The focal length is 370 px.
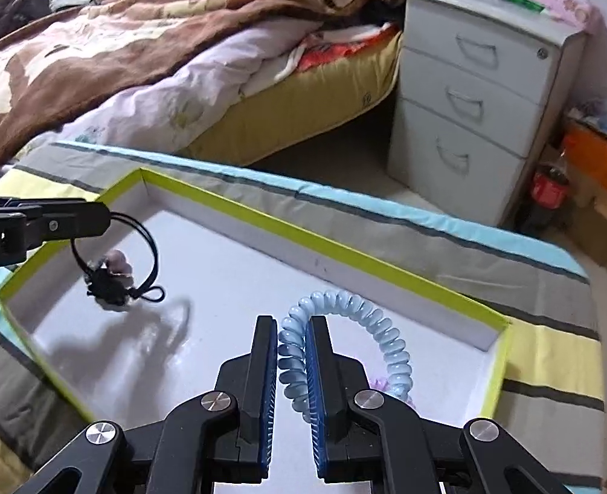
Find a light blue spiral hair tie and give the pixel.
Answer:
(351, 313)

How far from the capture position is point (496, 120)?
73.4 centimetres

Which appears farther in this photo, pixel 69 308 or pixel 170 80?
pixel 170 80

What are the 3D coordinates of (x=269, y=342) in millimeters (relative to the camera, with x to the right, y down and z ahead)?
(-10, 27, 103)

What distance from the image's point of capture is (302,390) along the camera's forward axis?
0.386ft

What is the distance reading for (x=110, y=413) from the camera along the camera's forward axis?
0.170 m

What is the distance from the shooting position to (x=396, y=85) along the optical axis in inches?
35.18

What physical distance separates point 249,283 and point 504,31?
742 millimetres

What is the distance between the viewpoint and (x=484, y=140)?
0.789 meters

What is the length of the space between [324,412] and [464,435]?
3.0 centimetres

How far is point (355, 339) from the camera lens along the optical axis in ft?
0.680

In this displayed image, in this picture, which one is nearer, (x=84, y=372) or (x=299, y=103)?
(x=84, y=372)

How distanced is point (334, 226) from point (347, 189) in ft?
2.713

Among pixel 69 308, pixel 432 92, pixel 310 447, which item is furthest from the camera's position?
pixel 432 92

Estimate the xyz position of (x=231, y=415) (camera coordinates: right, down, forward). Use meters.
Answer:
(-0.015, 0.036, 0.073)

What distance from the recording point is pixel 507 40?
60.1 centimetres

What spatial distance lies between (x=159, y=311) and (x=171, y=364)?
3.7cm

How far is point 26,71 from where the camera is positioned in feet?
2.357
